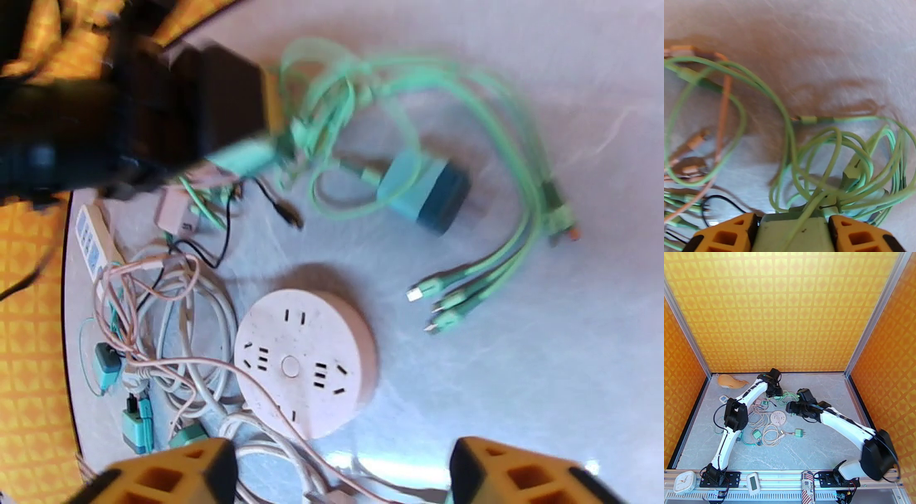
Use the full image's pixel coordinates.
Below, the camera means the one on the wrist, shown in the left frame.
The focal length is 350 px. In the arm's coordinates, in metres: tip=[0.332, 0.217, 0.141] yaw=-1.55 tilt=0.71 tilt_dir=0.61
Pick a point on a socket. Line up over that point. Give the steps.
Socket: pixel (303, 362)
Spot straight below the gripper: (437, 366)
Gap right in the picture: about -0.080 m
Gap up in the picture: about 0.003 m
Picture right, in the arm's axes = (cos(yaw), sin(yaw)) = (cos(-1.55), sin(-1.55)) = (0.021, -1.000)
Picture up, in the arm's axes = (-sin(yaw), cos(yaw)) = (1.000, 0.021)
Move = gap right * picture right + gap up * picture up = -0.080 * (0.021, -1.000) + 0.003 * (1.000, 0.021) = (0.001, 0.080) m
New position = tip + move = (0.332, 0.217) + (0.001, 0.080) = (0.333, 0.297) m
Distance to move = sqrt(0.001^2 + 0.080^2) = 0.080 m
Lined up before the move (within 0.02 m)? 0.080 >= 0.02, so no
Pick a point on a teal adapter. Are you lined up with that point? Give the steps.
Teal adapter: pixel (425, 193)
Spot straight below the gripper: (437, 366)
Gap right in the picture: about 0.002 m
Gap up in the picture: about 0.101 m
Picture right, in the arm's axes = (cos(yaw), sin(yaw)) = (cos(-1.55), sin(-1.55)) = (0.021, -1.000)
Picture up, in the arm's axes = (-sin(yaw), cos(yaw)) = (1.000, 0.021)
Move = gap right * picture right + gap up * picture up = 0.002 * (0.021, -1.000) + 0.101 * (1.000, 0.021) = (0.101, 0.000) m
New position = tip + move = (0.332, 0.217) + (0.101, 0.000) = (0.433, 0.217) m
Distance to move = sqrt(0.101^2 + 0.000^2) = 0.101 m
Lined up (within 0.02 m)? 0.101 >= 0.02, so no
